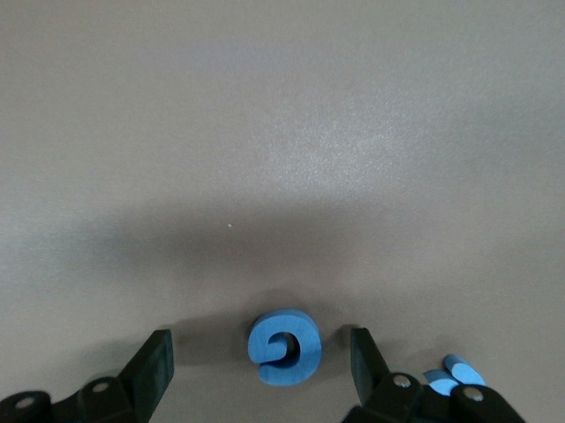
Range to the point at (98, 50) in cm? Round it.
Approximately 14 centimetres.
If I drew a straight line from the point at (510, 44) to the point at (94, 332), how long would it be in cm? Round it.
Approximately 22 centimetres.
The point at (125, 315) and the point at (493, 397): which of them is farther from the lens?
The point at (125, 315).
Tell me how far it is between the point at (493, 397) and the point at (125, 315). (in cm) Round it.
Approximately 14 centimetres.
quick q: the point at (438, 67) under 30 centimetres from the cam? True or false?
True.
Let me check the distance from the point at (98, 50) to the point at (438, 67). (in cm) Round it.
Approximately 14 centimetres.
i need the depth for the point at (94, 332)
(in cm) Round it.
Approximately 15 centimetres.
